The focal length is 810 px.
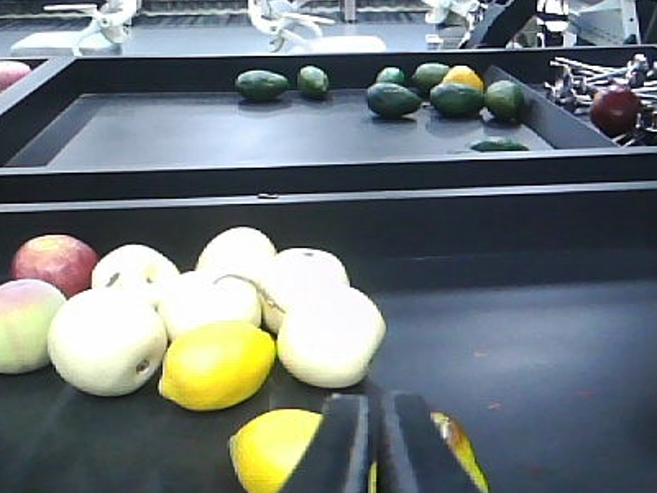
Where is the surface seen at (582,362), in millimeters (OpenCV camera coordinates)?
(213, 98, 675)

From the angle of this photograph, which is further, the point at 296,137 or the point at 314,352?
the point at 296,137

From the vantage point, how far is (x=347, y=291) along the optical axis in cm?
64.7

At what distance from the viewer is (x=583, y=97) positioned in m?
1.422

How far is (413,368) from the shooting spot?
673 millimetres

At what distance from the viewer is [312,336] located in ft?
2.036

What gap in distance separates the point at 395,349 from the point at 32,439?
29.3 cm

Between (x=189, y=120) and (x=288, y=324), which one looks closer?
(x=288, y=324)

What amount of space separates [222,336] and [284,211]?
10.12 inches

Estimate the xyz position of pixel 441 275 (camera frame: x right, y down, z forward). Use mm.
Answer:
(116, 30, 837)

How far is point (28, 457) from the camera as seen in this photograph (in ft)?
1.919

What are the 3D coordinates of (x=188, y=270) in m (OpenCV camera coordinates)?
(-0.148, 0.025, 0.870)

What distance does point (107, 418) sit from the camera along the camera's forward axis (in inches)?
24.65

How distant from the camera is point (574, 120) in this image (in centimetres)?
119.6

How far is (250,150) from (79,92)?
0.511 m

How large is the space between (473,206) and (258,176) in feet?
0.829

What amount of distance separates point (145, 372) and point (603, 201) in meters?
0.509

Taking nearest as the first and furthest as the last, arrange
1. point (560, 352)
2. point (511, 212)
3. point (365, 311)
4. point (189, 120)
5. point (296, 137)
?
1. point (365, 311)
2. point (560, 352)
3. point (511, 212)
4. point (296, 137)
5. point (189, 120)

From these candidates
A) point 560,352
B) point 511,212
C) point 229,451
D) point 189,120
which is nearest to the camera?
point 229,451

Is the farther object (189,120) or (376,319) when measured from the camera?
(189,120)

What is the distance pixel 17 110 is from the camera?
124.3 centimetres

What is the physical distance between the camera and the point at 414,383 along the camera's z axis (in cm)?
65.2

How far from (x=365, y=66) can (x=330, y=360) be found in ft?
3.607
